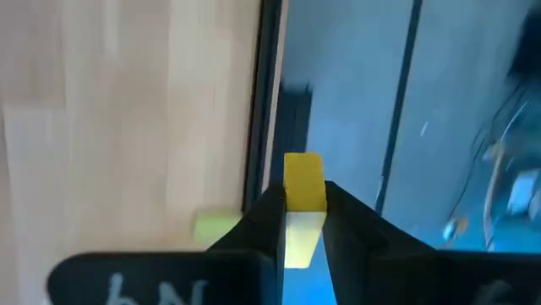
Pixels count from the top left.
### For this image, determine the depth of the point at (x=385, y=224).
approx. 69 millimeters

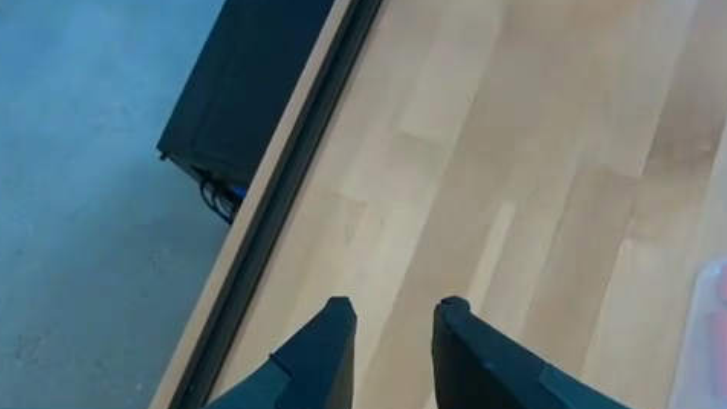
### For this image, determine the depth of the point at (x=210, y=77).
approx. 802 millimeters

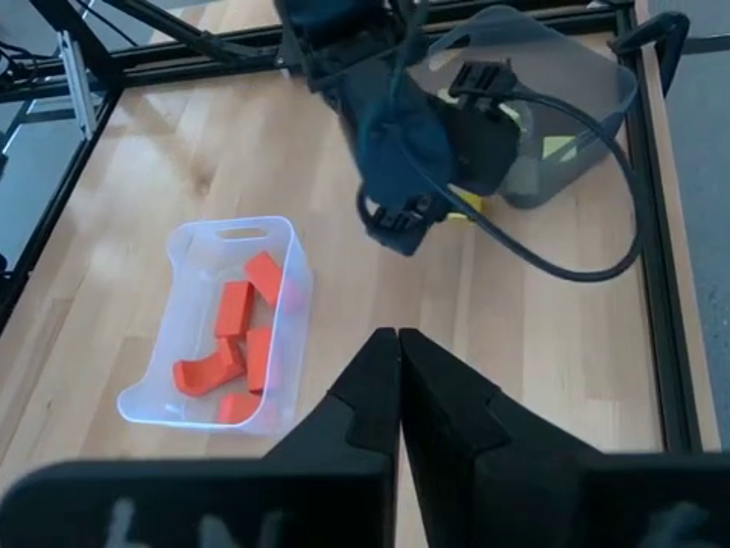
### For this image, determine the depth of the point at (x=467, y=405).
approx. 70 millimeters

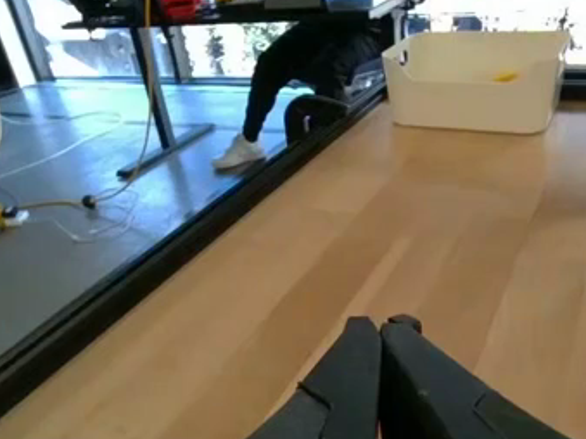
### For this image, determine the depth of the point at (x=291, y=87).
approx. 2951 millimeters

